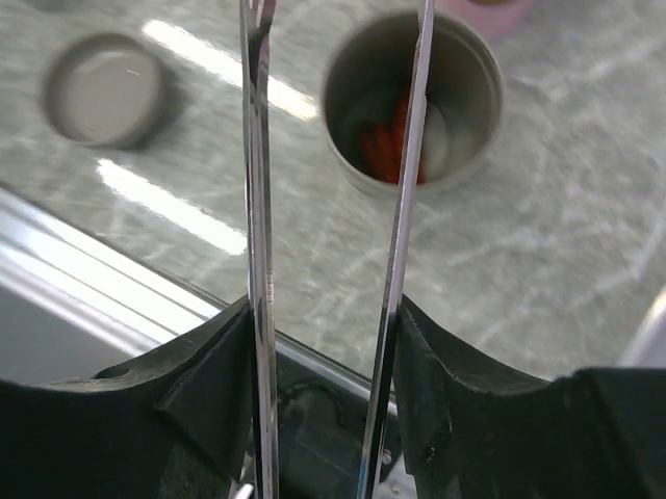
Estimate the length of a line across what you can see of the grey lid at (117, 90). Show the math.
True size: about 11.1 cm
Edges: (43, 87), (163, 92)
Size in the image = sqrt((163 - 43)^2 + (92 - 87)^2) = 120 px
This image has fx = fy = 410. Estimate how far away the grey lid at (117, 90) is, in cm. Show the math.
Distance = focal length * true size / size in the image = 410 * 11.1 / 120 = 37.9 cm
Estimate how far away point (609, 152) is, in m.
0.375
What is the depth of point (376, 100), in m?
0.377
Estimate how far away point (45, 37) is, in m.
0.394
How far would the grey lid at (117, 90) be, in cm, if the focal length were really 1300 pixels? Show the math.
Distance = focal length * true size / size in the image = 1300 * 11.1 / 120 = 120.2 cm
